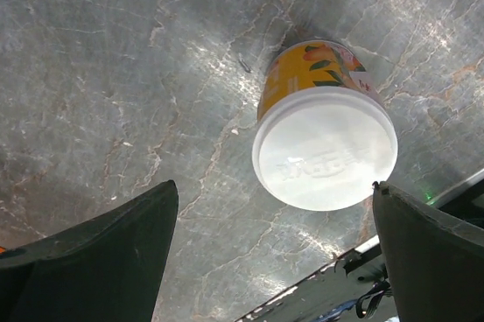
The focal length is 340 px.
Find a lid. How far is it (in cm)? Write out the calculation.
Position in the image: (324, 158)
Edges: (253, 148), (396, 148)
Apparent size = 396 - 253 = 143 px
Actual size ~ 6.4 cm
Depth = focal length * actual size / apparent size = 340 * 6.4 / 143 = 15.2 cm
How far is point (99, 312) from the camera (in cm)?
8.5
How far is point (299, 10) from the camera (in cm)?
18.7
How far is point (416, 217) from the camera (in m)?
0.105
